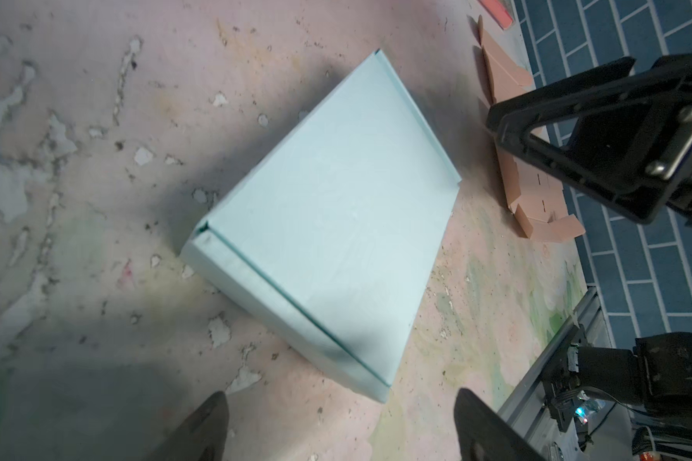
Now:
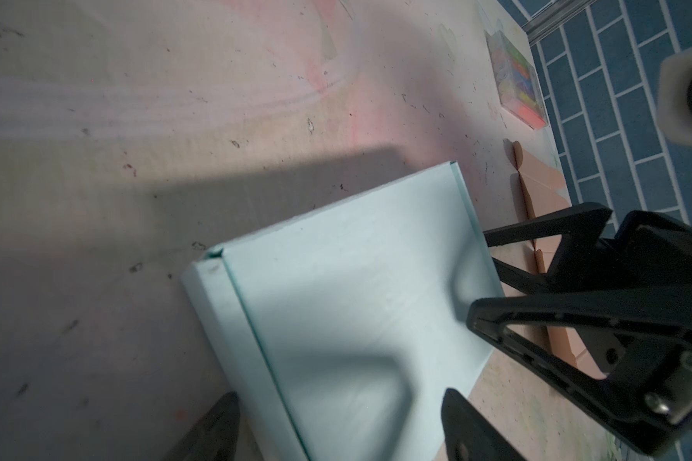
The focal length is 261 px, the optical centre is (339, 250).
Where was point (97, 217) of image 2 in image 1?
out of view
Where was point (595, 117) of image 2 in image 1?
[565, 31]
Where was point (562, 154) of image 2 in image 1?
[535, 73]
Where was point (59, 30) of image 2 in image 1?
out of view
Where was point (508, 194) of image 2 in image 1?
[468, 56]
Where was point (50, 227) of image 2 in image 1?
out of view
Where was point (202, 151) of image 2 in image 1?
out of view
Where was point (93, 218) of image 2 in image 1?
out of view
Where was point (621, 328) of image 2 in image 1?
moved
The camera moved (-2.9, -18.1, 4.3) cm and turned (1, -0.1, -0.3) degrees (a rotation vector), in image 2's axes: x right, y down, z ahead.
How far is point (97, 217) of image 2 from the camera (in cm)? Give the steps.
Match in image 1: out of view, so can't triangulate
Depth: about 8.8 cm
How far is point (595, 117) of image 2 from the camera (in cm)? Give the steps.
Match in image 1: (565, 31)
Lens distortion: small, but non-square pixels can throw off triangulation
Depth: about 53.7 cm
